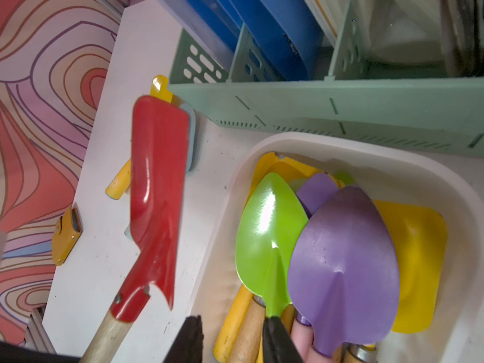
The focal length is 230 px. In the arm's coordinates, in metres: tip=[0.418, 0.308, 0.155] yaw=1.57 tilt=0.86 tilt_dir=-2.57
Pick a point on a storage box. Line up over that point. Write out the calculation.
Storage box: at (471, 216)
Going straight down, the gripper lands at: (305, 297)
Offset right in the picture ~ 0.095 m
Offset up in the picture ~ 0.048 m
Picture right, in the arm's axes = (cos(yaw), sin(yaw)) = (cos(1.57), sin(1.57)) = (0.001, 1.000)
Picture up, in the arm's axes = (-sin(yaw), cos(yaw)) = (-1.000, 0.001)
Move = offset right * picture right + offset up * picture up = 0.095 * (0.001, 1.000) + 0.048 * (-1.000, 0.001) = (-0.048, 0.095) m
New position = tip + move = (0.418, 0.308) + (-0.048, 0.095) = (0.370, 0.403) m
Distance to move = sqrt((-0.048)**2 + 0.095**2) = 0.106 m
Lined up before moving (within 0.02 m)? 0.106 >= 0.02, so no
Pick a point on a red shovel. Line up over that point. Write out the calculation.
Red shovel: at (158, 194)
Going straight down, the gripper lands at: (305, 297)
Offset right in the picture ~ -0.043 m
Offset up in the picture ~ 0.058 m
Picture right, in the arm's axes = (cos(yaw), sin(yaw)) = (cos(1.57), sin(1.57)) = (0.001, 1.000)
Picture up, in the arm's axes = (-sin(yaw), cos(yaw)) = (-1.000, 0.001)
Move = offset right * picture right + offset up * picture up = -0.043 * (0.001, 1.000) + 0.058 * (-1.000, 0.001) = (-0.058, -0.043) m
New position = tip + move = (0.418, 0.308) + (-0.058, -0.043) = (0.360, 0.265) m
Distance to move = sqrt((-0.058)**2 + (-0.043)**2) = 0.072 m
Lined up before moving (within 0.02 m)? 0.072 >= 0.02, so no
